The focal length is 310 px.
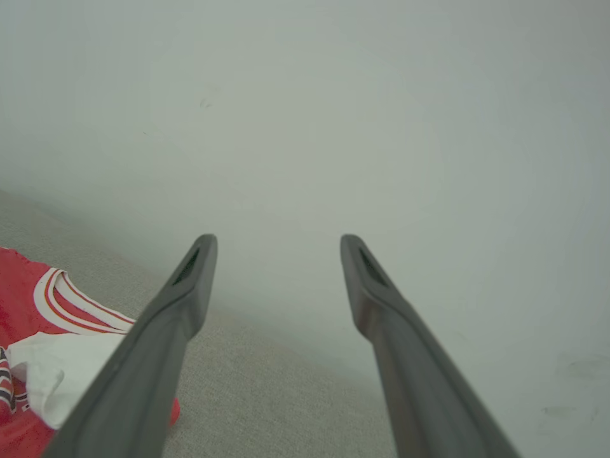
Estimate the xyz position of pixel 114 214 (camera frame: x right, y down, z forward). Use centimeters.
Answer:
(-39.5, -3.0, 60.7)

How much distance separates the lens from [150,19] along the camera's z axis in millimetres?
499

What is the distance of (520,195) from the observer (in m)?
0.472

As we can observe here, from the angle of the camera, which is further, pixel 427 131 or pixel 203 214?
pixel 203 214

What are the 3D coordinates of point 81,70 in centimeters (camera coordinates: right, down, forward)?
(-42.6, -30.5, 54.4)

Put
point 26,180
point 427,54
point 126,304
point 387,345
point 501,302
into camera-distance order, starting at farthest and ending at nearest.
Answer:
1. point 26,180
2. point 501,302
3. point 427,54
4. point 126,304
5. point 387,345

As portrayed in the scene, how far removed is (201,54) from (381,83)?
29.6 cm

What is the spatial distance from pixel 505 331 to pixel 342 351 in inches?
10.50

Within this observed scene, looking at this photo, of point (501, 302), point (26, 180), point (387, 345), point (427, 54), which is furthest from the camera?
point (26, 180)

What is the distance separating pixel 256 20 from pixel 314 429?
0.563 m

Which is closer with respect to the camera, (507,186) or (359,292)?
(359,292)

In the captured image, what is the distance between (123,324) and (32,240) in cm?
21.4

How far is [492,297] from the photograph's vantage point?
0.514 metres

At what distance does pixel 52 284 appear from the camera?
328 millimetres

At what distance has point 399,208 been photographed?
50.4cm

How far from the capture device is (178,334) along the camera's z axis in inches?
2.95

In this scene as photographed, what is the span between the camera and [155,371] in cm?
6.4

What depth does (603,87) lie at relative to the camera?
0.421m

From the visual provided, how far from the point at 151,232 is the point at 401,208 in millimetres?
469

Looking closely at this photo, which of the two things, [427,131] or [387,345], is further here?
[427,131]

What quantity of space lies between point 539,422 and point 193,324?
706 mm

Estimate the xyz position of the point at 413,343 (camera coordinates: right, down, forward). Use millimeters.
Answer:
(24, 25, 70)

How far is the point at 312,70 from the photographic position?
47.7 centimetres
